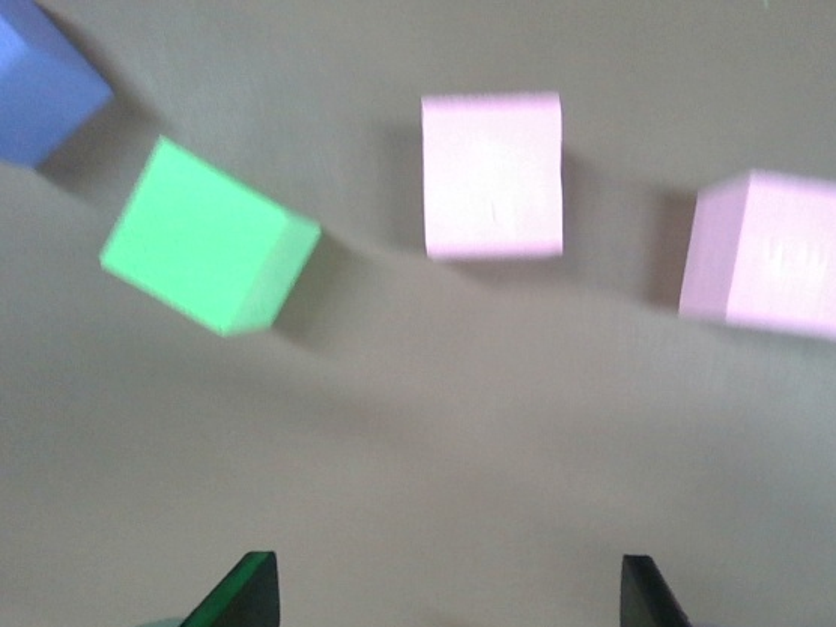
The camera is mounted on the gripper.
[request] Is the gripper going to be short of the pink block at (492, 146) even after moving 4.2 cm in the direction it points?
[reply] yes
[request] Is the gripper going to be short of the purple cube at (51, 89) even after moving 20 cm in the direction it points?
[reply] no
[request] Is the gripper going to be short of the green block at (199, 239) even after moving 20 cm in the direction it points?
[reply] no
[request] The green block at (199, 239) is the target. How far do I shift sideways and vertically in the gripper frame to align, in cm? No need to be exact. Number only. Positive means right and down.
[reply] -11, -11
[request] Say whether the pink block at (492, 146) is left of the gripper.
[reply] no
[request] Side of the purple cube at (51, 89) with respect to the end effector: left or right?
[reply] left
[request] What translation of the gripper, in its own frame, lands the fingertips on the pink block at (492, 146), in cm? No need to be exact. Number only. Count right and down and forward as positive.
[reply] 1, -15, 9
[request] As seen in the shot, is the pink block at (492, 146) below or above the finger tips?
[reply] above
